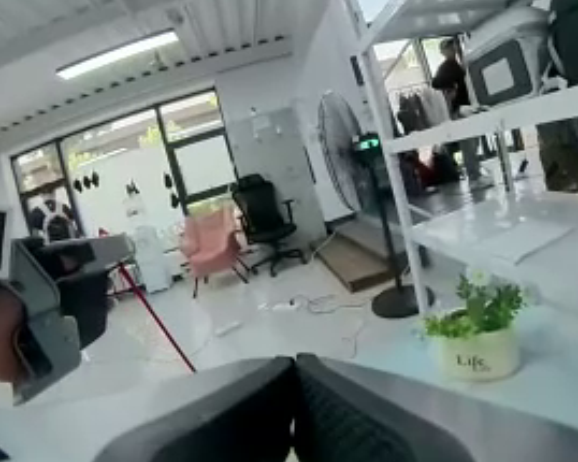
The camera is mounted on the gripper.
the point at [250, 293] or the point at [138, 162] in front = point at [250, 293]
measured distance the point at [250, 293] to the point at [110, 16] (cm) = 283
the point at [312, 239] distance to camera (cm) = 416
the point at [140, 71] range from camera (cm) = 382
range the point at [138, 162] to the point at [312, 239] (cm) = 256
distance the point at [301, 325] to the point at [147, 125] (cm) = 342
